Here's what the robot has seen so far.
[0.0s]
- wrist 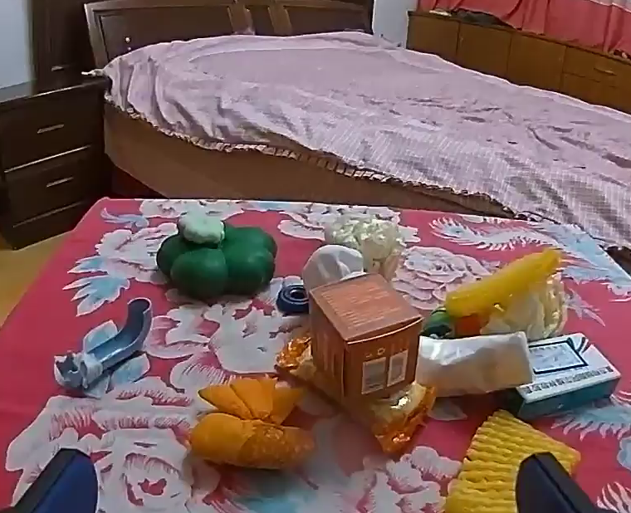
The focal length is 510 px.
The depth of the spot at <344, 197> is 1.06 metres.
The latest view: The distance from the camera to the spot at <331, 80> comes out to 1.70 metres.
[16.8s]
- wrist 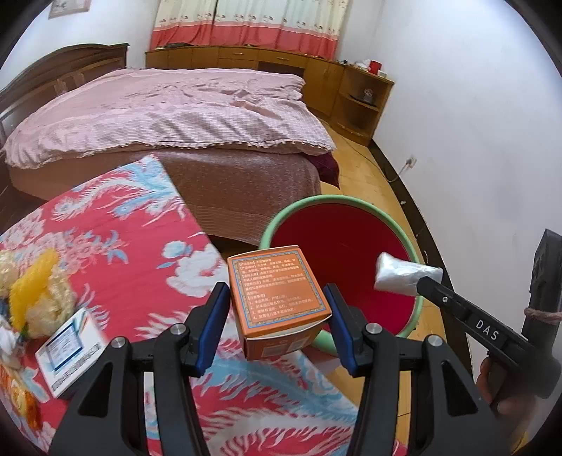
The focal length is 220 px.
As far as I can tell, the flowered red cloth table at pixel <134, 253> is 0.19 metres from the camera.
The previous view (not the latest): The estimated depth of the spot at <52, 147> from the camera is 1.52 metres.
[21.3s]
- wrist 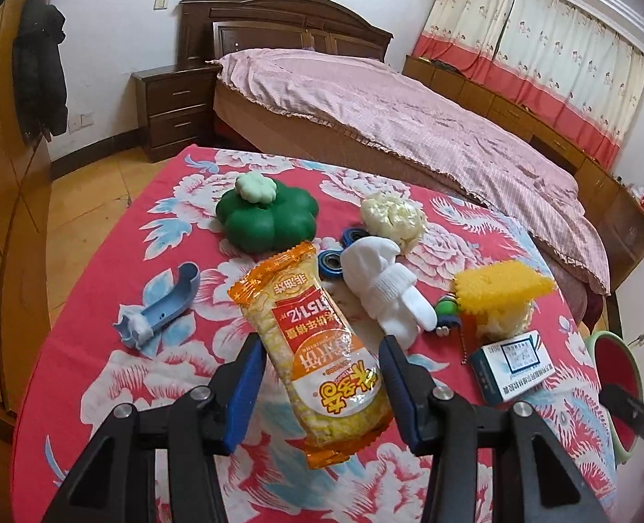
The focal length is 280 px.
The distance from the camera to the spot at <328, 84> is 1.02 metres.
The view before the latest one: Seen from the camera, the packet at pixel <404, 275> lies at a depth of 0.18 metres.
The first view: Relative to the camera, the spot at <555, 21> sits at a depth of 2.90 metres.
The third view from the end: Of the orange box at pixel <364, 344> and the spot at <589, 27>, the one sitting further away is the spot at <589, 27>.
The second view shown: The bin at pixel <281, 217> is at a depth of 0.29 metres.
